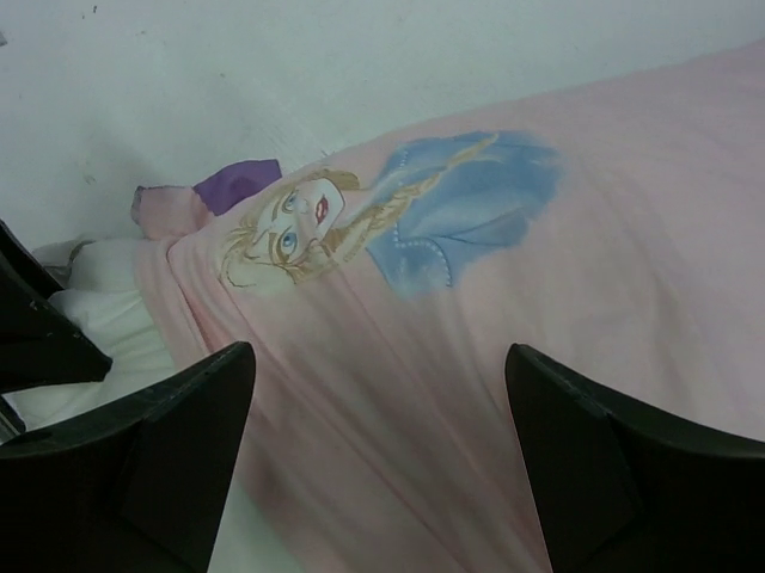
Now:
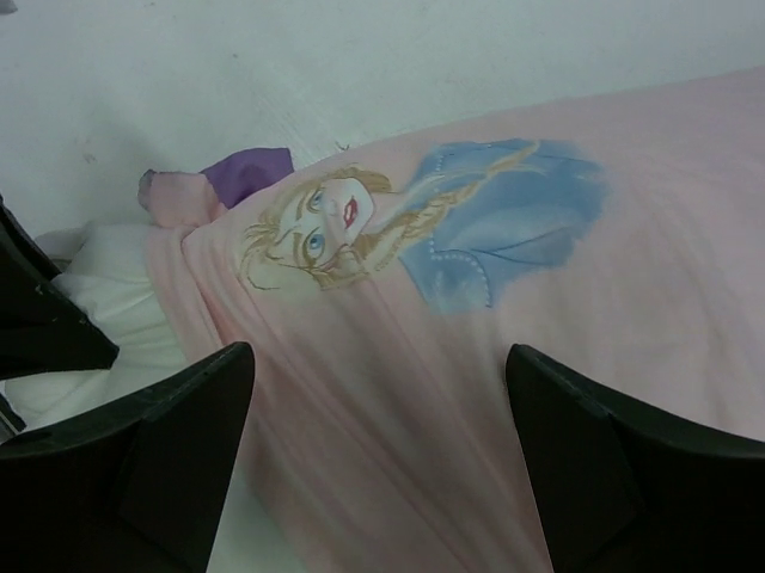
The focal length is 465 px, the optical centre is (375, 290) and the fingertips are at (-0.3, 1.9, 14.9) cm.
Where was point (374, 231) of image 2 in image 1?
[343, 225]
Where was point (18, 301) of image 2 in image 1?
[14, 317]
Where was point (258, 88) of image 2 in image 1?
[246, 105]
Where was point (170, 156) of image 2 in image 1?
[165, 174]
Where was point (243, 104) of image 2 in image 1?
[232, 120]
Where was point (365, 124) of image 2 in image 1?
[349, 132]
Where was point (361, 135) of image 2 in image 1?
[345, 143]
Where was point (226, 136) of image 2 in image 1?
[217, 152]
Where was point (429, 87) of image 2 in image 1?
[409, 94]
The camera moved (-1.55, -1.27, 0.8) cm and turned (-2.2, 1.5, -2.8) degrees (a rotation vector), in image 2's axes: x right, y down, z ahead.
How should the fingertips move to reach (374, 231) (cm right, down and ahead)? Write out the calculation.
Match in image 1: (343, 225)
Lens distortion: small
Corrected for the turn = (343, 225) rotated by (2.2, -1.5, 2.8) degrees = (334, 205)
Parallax in x = 334 - 374 = -40 px
Pixels from centre = 334 - 375 = -41 px
Depth = (focal length * move right - pixels from centre * move ahead) / parallax = (465 * (-1.55) - (-41) * 0.8) / (-40) = (-720.75 - (-32.8)) / (-40) = -687.95 / (-40) = 17.2 cm
Right of the camera = (x - centre x) * depth / focal length = (374 - 375) * 17.2 / 465 = 0.0 cm
Down from the camera = (y - centre y) * depth / focal length = (231 - 290) * 17.2 / 465 = -2.2 cm
Offset = (right, down, depth) - fingertips = (0.0, -2.2, 17.2) - (-0.3, 1.9, 14.9) = (0.3, -4.1, 2.3) cm
Is that point where the fingertips would close? no
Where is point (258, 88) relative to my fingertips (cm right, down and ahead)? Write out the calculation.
Match in image 1: (246, 105)
Lens distortion: small
Corrected for the turn = (246, 105) rotated by (2.2, -1.5, 2.8) degrees = (240, 76)
Parallax in x = 240 - 258 = -18 px
Pixels from centre = 240 - 375 = -135 px
Depth = (focal length * move right - pixels from centre * move ahead) / parallax = (465 * (-1.55) - (-135) * 0.8) / (-18) = (-720.75 - (-108)) / (-18) = -612.75 / (-18) = 34.0 cm
Right of the camera ≈ -8.6 cm
Down from the camera ≈ -15.0 cm
Offset = (right, down, depth) - fingertips = (-8.6, -15.0, 34.0) - (-0.3, 1.9, 14.9) = (-8.3, -16.9, 19.1) cm
Is that point where the fingertips would close? no
